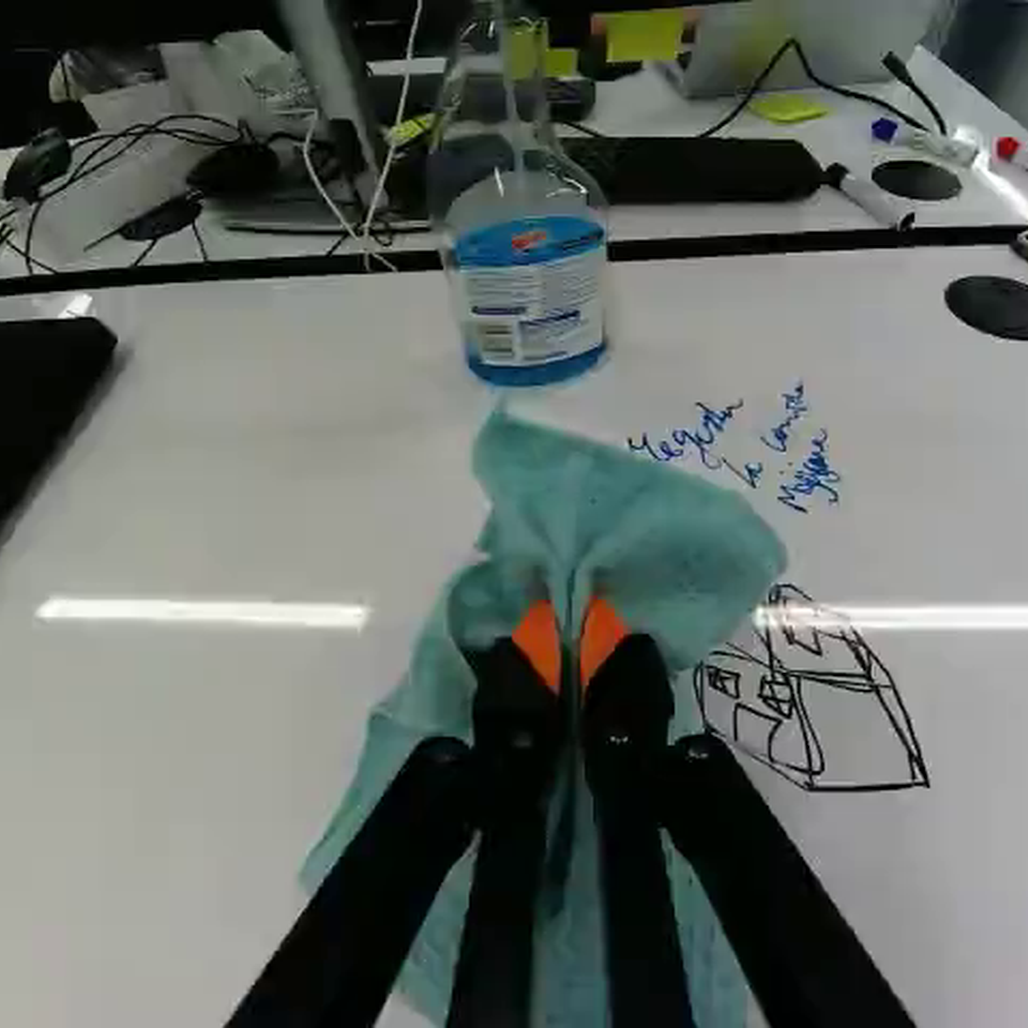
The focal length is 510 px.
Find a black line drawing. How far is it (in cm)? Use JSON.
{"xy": [836, 731], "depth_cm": 25.0}
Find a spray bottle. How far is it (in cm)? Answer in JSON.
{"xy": [527, 300], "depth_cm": 33.7}
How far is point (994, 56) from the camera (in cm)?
144.9
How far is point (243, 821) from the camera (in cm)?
23.8
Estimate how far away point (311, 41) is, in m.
0.410
